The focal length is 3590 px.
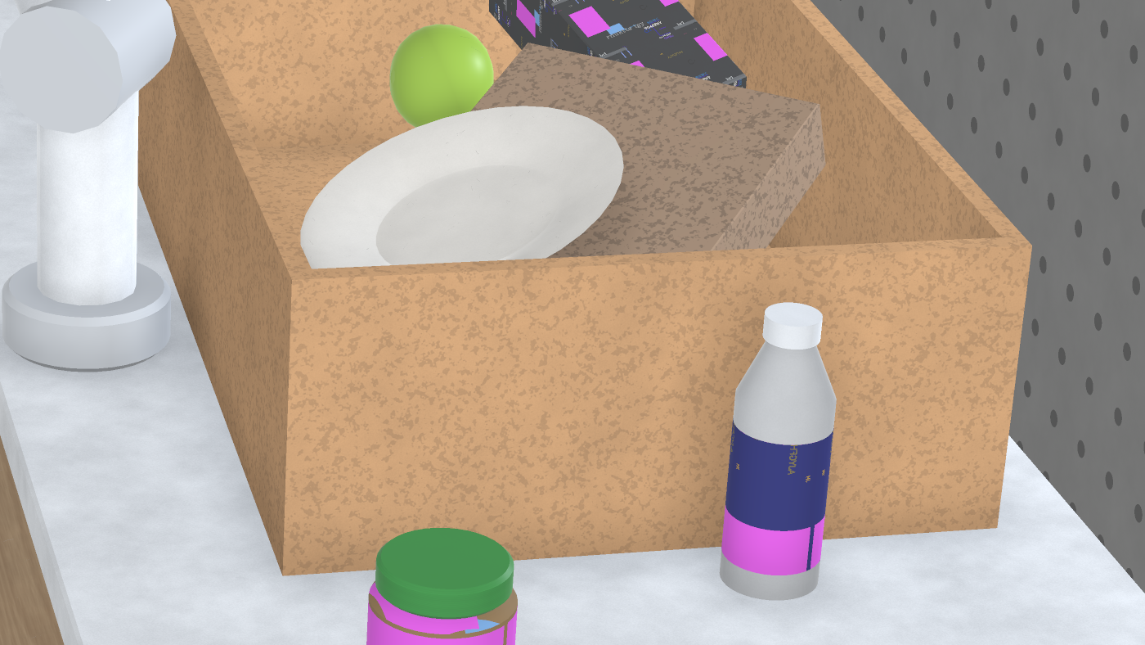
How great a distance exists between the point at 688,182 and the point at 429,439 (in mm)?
244

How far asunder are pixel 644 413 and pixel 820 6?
1.431 metres

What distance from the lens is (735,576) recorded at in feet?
6.228

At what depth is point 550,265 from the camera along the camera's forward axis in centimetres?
185.2

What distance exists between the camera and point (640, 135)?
205.7 cm

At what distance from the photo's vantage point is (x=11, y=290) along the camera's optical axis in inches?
83.04

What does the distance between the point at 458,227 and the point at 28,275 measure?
0.295 m

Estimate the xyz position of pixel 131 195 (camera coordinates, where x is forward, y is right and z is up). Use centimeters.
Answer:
(208.7, -25.6, 7.4)

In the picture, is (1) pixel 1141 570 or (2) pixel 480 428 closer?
(2) pixel 480 428

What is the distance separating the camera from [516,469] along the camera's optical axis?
1.894 m

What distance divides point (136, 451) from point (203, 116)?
204 mm

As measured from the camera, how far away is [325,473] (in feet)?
6.125

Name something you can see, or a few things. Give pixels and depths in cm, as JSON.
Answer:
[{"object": "plate", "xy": [467, 191], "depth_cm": 202.1}]

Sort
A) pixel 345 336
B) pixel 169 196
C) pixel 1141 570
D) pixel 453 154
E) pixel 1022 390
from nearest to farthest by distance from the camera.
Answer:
pixel 345 336 → pixel 453 154 → pixel 169 196 → pixel 1141 570 → pixel 1022 390

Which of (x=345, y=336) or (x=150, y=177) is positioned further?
(x=150, y=177)

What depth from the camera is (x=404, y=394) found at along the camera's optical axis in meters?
1.859

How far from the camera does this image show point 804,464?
1.864m

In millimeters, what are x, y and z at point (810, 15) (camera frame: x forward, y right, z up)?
(2229, 147, 190)
